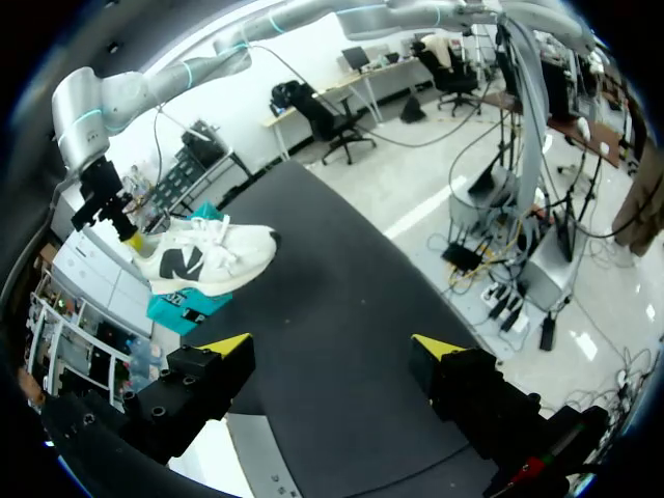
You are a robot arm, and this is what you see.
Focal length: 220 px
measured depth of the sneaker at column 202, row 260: 0.301 meters
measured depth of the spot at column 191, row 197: 2.815 meters
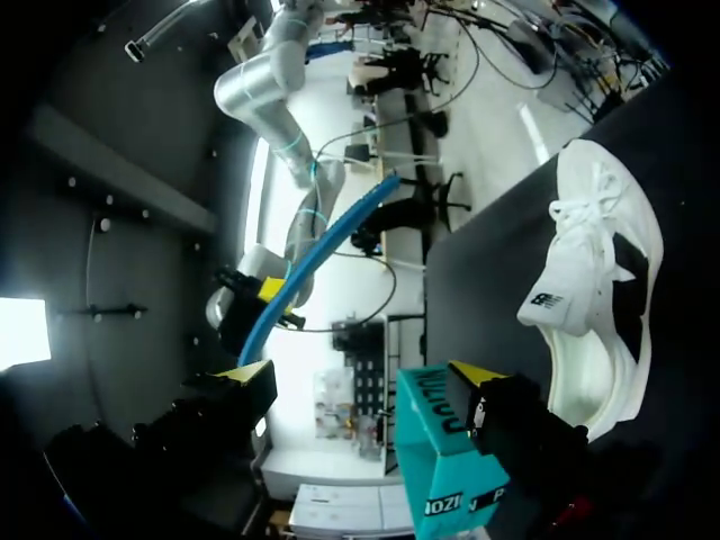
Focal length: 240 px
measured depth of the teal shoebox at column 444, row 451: 0.255 meters
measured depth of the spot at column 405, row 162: 3.120 meters
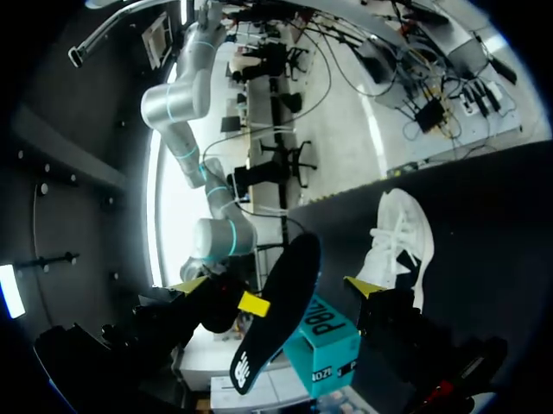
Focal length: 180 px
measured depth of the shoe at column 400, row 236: 0.241 meters
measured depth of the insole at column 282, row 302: 0.195 meters
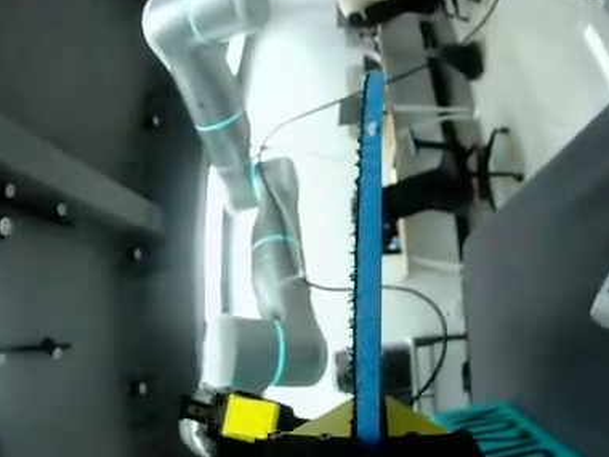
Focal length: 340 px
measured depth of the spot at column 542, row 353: 0.382 meters
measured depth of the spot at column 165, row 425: 2.859 meters
